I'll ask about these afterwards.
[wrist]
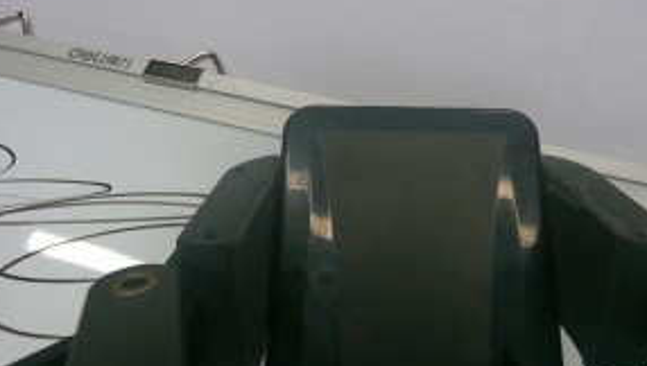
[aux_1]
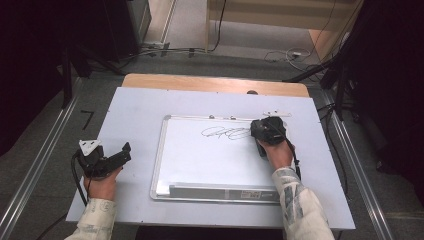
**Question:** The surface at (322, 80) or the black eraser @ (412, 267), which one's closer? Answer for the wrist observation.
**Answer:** the black eraser @ (412, 267)

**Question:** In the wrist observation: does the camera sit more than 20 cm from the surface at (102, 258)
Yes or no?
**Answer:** no

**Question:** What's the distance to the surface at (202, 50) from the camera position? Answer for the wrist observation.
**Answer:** 18.8 cm

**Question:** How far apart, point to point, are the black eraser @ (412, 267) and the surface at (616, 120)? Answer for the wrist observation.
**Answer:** 12.5 cm

